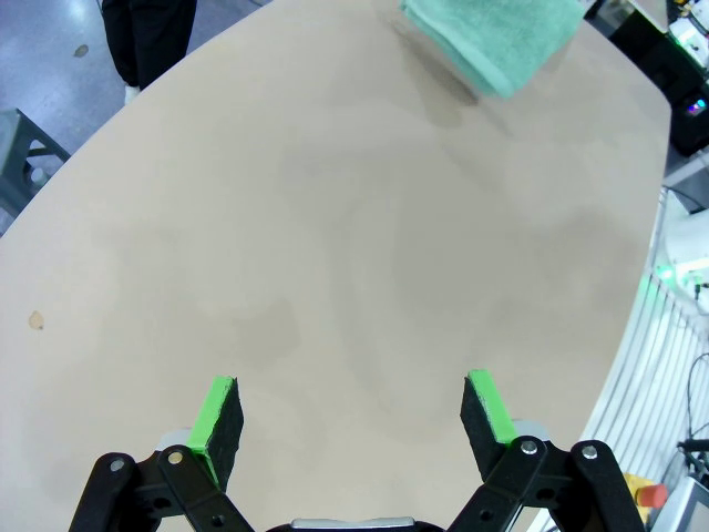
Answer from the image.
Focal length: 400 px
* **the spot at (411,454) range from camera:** 318mm.
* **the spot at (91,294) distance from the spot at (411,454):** 310mm.
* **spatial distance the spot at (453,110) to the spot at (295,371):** 330mm.
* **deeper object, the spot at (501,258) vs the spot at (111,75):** The spot at (111,75).
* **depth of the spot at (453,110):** 426mm.
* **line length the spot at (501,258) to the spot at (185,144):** 331mm.
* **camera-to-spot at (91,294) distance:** 300mm.
